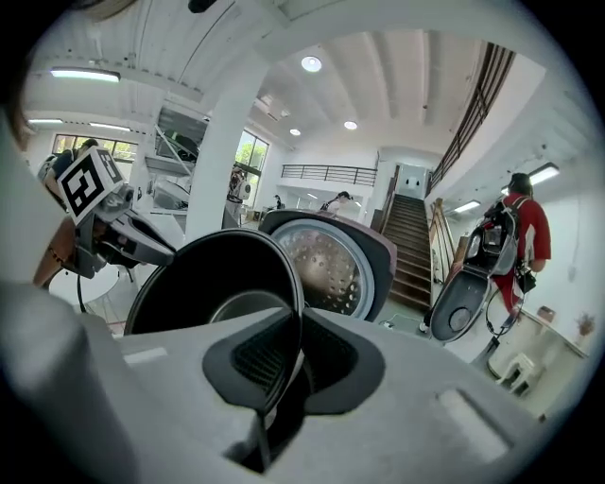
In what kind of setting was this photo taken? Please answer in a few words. A bright indoor room with stairs
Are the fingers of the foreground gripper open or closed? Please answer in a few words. Closed, or nearly so
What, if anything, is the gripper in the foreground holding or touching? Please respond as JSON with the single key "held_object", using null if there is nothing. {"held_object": "dark round pot"}
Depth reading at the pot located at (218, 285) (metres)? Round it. Close to 0.2 m.
